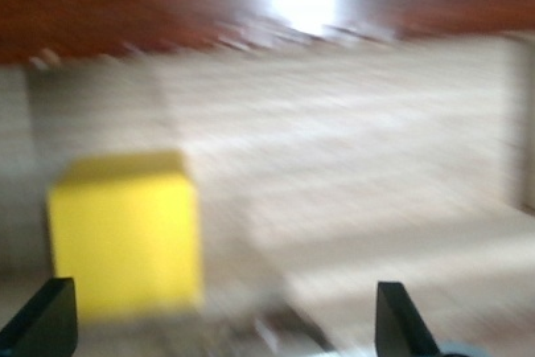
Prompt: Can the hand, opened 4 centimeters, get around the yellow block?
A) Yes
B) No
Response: B

